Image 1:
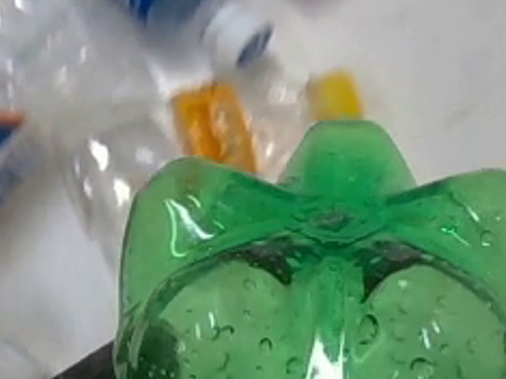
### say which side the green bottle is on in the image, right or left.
Right

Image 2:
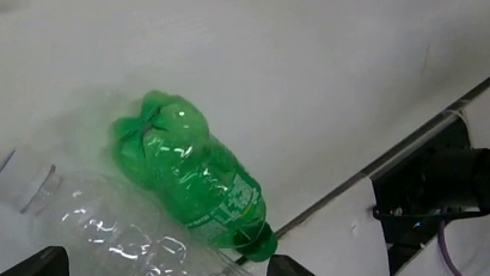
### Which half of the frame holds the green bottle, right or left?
Left

